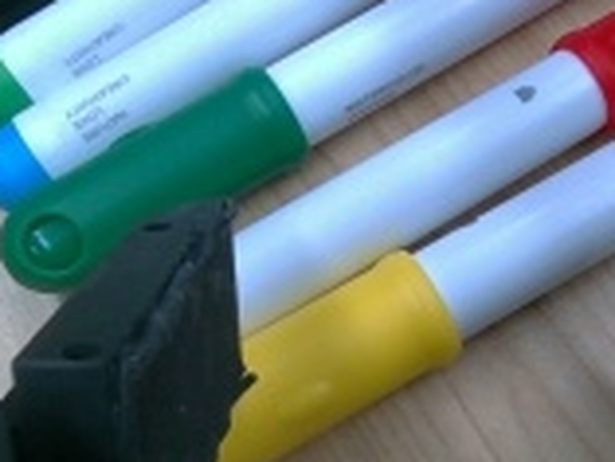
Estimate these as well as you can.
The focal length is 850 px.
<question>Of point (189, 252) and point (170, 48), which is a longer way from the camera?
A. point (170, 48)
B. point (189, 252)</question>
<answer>A</answer>
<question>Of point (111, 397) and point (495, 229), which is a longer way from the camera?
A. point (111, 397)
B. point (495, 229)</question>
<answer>B</answer>
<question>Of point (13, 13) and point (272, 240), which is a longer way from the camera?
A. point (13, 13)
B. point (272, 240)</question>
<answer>A</answer>
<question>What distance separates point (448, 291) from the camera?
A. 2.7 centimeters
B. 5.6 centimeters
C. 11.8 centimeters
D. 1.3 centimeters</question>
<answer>C</answer>
